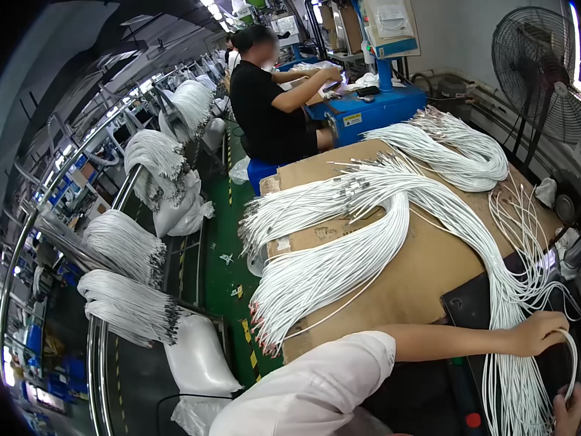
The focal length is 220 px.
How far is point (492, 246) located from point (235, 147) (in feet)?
11.869

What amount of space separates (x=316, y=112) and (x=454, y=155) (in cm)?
81.7

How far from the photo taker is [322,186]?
592 mm

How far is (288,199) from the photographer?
0.614 m

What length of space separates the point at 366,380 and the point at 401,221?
32.7 cm

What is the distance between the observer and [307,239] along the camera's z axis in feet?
1.842

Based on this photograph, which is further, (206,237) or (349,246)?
(206,237)

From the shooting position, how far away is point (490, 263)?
0.972ft

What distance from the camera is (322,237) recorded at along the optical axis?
55.1 cm

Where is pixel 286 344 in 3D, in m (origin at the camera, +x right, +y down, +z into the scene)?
(-0.012, 0.267, 0.420)

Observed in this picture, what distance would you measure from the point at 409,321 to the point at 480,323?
152mm

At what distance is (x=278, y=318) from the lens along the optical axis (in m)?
0.444

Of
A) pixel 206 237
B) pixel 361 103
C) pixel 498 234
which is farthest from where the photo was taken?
pixel 206 237

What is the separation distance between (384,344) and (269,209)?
1.504 feet

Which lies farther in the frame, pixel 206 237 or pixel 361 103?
pixel 206 237

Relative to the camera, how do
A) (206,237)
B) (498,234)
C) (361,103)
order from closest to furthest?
(498,234)
(361,103)
(206,237)

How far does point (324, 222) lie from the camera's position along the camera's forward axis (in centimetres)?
57.2

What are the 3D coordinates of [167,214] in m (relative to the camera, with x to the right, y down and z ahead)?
(-1.051, -0.039, 1.691)

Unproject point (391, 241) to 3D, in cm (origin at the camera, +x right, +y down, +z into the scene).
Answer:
(20.6, 4.8, 42.1)

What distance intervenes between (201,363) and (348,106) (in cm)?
149.4

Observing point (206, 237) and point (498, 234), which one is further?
point (206, 237)

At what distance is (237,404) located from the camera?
5.78 inches

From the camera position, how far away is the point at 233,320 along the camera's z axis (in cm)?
136.2
